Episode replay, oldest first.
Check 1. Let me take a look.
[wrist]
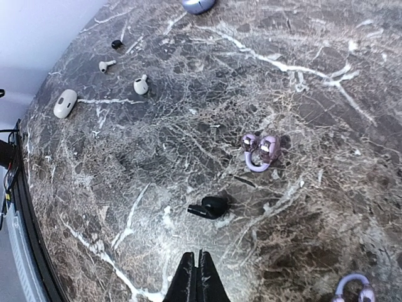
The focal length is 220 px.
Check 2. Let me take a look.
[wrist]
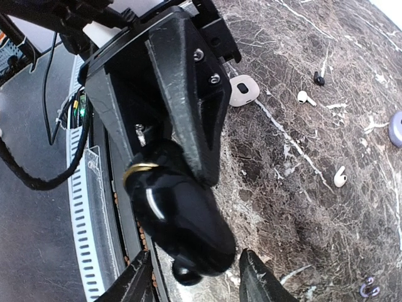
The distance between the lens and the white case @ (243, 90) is 290 millimeters.
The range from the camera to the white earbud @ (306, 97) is 285 millimeters.
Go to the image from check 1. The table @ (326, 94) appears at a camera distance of 138 millimeters.
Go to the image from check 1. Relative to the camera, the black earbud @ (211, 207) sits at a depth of 137 millimeters.
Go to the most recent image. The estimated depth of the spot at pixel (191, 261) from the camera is 67 millimeters.
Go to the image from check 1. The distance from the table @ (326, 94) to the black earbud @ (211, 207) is 119 millimeters.
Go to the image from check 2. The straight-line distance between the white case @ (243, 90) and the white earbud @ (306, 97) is 98 millimeters.
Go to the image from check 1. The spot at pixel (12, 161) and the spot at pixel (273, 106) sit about 573 millimeters from each other.
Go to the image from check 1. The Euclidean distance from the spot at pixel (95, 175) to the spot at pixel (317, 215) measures 220 millimeters.
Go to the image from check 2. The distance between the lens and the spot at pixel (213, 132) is 105 millimeters.
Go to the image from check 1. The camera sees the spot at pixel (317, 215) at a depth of 115 millimeters.
